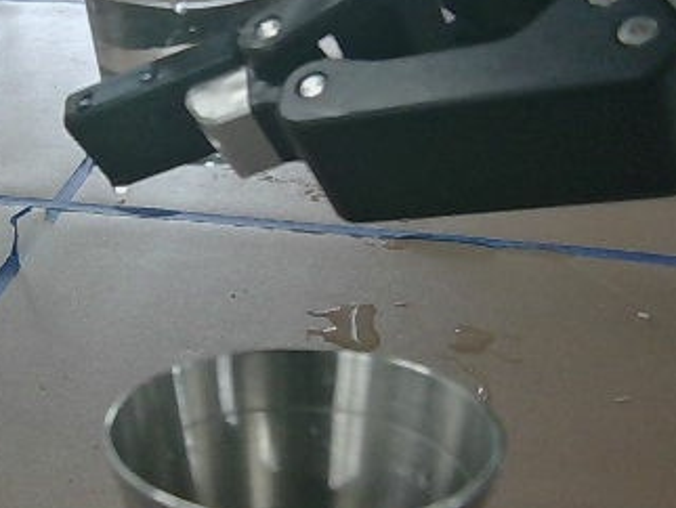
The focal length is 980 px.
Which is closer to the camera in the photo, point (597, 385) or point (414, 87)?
point (414, 87)

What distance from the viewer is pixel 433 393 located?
18.6cm

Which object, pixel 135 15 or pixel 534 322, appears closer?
pixel 135 15

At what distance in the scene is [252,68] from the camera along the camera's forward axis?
16.9 centimetres

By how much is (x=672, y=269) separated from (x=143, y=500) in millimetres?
446

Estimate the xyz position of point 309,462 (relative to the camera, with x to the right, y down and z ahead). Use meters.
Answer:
(-0.006, 0.041, 0.194)

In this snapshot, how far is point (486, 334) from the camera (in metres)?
0.481

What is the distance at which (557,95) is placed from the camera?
141mm

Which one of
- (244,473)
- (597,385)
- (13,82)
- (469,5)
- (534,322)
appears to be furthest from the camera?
(13,82)

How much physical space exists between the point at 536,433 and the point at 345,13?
29.3 centimetres

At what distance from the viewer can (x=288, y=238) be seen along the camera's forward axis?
0.552 meters

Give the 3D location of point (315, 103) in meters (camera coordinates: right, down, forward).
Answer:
(-0.004, -0.024, 0.154)

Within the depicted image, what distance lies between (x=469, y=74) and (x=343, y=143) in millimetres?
22

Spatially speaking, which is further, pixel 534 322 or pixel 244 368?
pixel 534 322

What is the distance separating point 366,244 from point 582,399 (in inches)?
6.19

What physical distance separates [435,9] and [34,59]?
26.87 inches

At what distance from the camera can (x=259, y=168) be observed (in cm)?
17.6

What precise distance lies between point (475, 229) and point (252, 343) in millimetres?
167

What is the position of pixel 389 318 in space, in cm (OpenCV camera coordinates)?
(2.5, 3.2, 48.9)

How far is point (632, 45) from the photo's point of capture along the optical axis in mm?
142

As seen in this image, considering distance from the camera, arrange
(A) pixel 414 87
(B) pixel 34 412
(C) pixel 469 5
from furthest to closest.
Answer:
(B) pixel 34 412, (C) pixel 469 5, (A) pixel 414 87

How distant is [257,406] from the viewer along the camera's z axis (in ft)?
0.633

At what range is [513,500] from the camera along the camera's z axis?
387 millimetres
